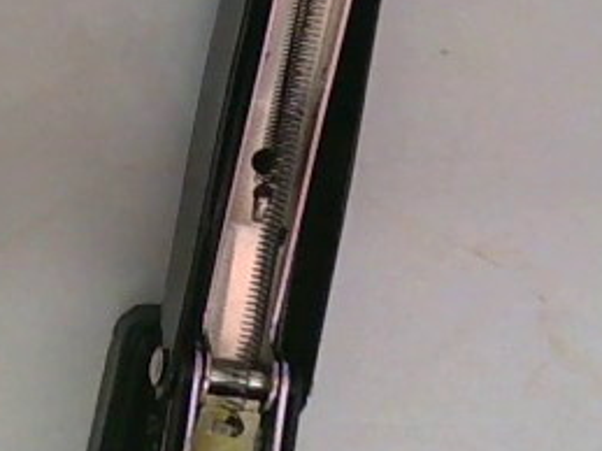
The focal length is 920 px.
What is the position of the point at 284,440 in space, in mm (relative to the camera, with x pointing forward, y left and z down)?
(145, 3, 34)

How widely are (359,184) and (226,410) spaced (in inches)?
2.09

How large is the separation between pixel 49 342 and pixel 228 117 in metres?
0.05

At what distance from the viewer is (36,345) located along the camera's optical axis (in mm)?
157

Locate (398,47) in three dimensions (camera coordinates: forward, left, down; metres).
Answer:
(0.174, -0.018, -0.034)

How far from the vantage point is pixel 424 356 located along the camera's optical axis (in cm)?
18.0

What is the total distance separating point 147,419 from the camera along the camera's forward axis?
145 mm

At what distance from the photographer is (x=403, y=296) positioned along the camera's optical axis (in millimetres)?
177

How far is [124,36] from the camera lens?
0.16 meters

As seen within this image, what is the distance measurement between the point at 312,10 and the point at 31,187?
0.184ft

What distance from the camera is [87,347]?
16.0cm

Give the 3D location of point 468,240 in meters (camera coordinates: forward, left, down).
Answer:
(0.181, -0.033, 0.003)

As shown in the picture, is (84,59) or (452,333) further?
(452,333)

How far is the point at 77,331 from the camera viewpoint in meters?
0.16

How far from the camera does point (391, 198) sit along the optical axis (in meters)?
0.17

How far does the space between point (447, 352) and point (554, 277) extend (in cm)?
2.8

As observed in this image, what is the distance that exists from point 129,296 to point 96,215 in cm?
1.5

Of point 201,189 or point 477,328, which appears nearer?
point 201,189

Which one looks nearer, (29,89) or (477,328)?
(29,89)

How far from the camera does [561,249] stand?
187 millimetres
